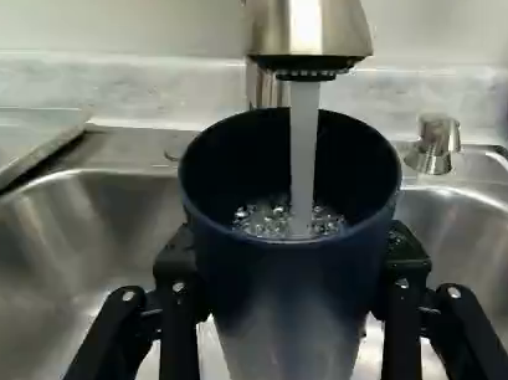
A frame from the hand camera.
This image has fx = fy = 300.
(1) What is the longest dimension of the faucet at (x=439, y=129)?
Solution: 2.7 inches.
